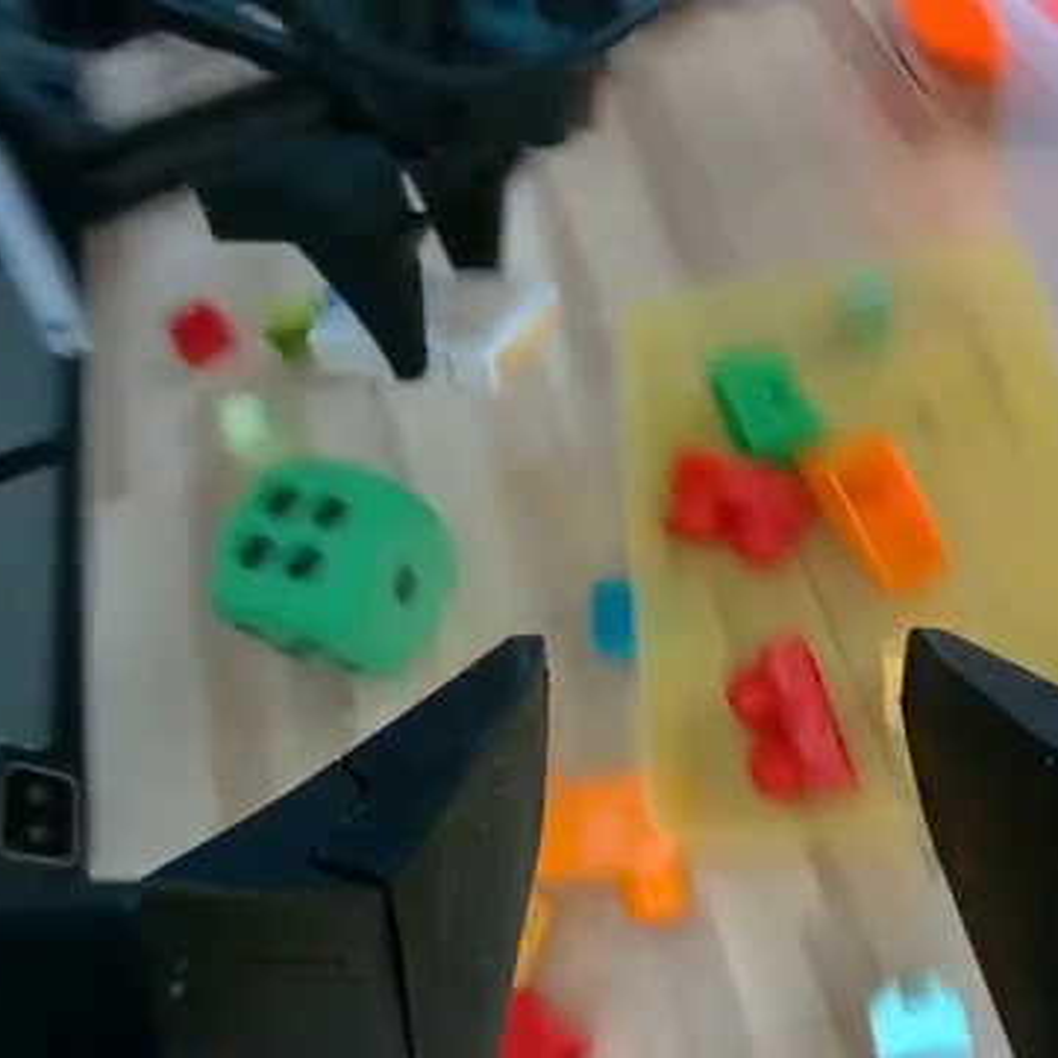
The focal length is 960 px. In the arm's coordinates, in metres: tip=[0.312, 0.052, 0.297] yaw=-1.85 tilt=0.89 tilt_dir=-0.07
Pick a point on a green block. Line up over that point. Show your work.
Green block: at (336, 568)
Going straight down, the gripper lands at: (874, 946)
Gap right in the image ≈ -0.200 m
Gap up in the image ≈ 0.141 m
Image right, in the arm's axes = (cos(yaw), sin(yaw)) = (cos(-1.85), sin(-1.85)) = (-0.276, -0.961)
Image up, in the arm's axes = (-sin(yaw), cos(yaw)) = (0.961, -0.276)
Move = gap right · image right + gap up · image up = -0.200 · (-0.276, -0.961) + 0.141 · (0.961, -0.276) = (0.191, 0.153) m
Target = tip + move = (0.312, 0.052) + (0.191, 0.153) = (0.503, 0.205) m
Length of the move = √(0.191² + 0.153²) = 0.245 m
Lined up to begin with (within 0.02 m)? 0.245 ≥ 0.02, so no
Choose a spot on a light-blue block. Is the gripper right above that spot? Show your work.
Light-blue block: at (915, 1015)
Going straight down, the gripper lands at: (874, 946)
Gap right in the image ≈ 0.013 m
Gap up in the image ≈ -0.025 m
Image right, in the arm's axes = (cos(yaw), sin(yaw)) = (cos(-1.85), sin(-1.85)) = (-0.276, -0.961)
Image up, in the arm's axes = (-sin(yaw), cos(yaw)) = (0.961, -0.276)
Move = gap right · image right + gap up · image up = 0.013 · (-0.276, -0.961) + (-0.025) · (0.961, -0.276) = (-0.028, -0.006) m
Target = tip + move = (0.312, 0.052) + (-0.028, -0.006) = (0.284, 0.046) m
Length of the move = √((-0.028)² + (-0.006)²) = 0.029 m
Lined up (within 0.02 m)? 0.029 ≥ 0.02, so no
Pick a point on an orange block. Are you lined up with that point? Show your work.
Orange block: at (871, 501)
Going straight down, the gripper lands at: (874, 946)
Gap right in the image ≈ 0.020 m
Gap up in the image ≈ 0.177 m
Image right, in the arm's axes = (cos(yaw), sin(yaw)) = (cos(-1.85), sin(-1.85)) = (-0.276, -0.961)
Image up, in the arm's axes = (-sin(yaw), cos(yaw)) = (0.961, -0.276)
Move = gap right · image right + gap up · image up = 0.020 · (-0.276, -0.961) + 0.177 · (0.961, -0.276) = (0.165, -0.068) m
Target = tip + move = (0.312, 0.052) + (0.165, -0.068) = (0.477, -0.016) m
Length of the move = √(0.165² + (-0.068)²) = 0.178 m
Lined up (within 0.02 m)? 0.178 ≥ 0.02, so no
